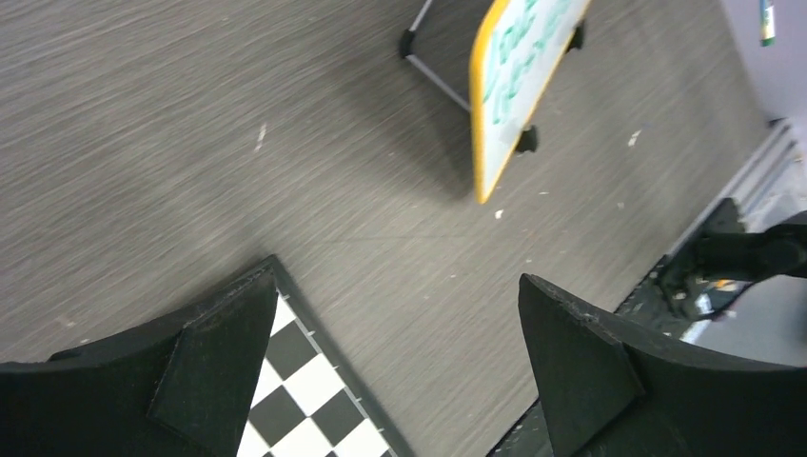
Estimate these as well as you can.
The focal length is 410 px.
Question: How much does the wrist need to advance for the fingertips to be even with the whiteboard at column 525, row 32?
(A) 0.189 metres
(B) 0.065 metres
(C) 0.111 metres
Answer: A

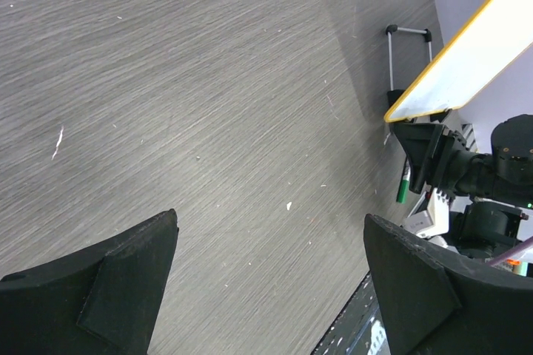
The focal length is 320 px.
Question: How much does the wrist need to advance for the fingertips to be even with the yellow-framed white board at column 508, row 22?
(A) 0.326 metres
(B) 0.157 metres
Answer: A

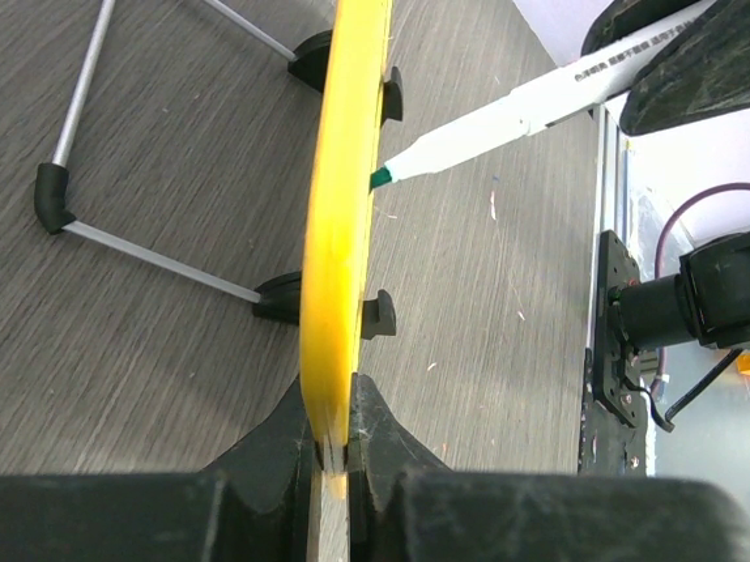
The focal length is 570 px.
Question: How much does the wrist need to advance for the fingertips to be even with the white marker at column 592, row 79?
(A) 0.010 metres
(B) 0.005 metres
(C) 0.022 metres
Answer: C

